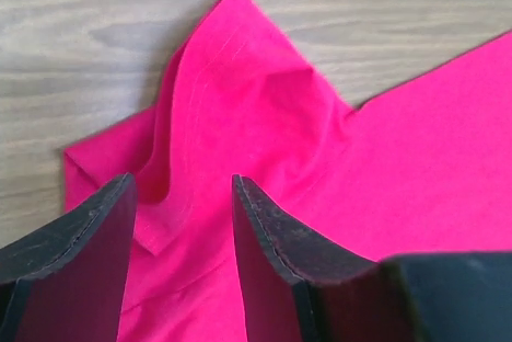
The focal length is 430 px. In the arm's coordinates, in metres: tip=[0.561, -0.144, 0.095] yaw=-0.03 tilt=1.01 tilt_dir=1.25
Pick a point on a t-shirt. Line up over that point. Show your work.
T-shirt: at (435, 168)
Spot straight below the gripper: (138, 178)
Offset right in the image ~ 0.220 m
Offset up in the image ~ 0.001 m
Image right, in the arm's axes = (cos(yaw), sin(yaw)) = (cos(-0.03), sin(-0.03)) = (1.000, -0.030)
Image up, in the arm's axes = (-sin(yaw), cos(yaw)) = (0.030, 1.000)
Move = offset right * image right + offset up * image up = 0.220 * (1.000, -0.030) + 0.001 * (0.030, 1.000) = (0.220, -0.006) m
Goal = tip + move = (0.561, -0.144) + (0.220, -0.006) = (0.781, -0.150) m
Length of the move = sqrt(0.220**2 + (-0.006)**2) = 0.220 m
Lined up to begin with (within 0.02 m)? 0.220 >= 0.02, so no
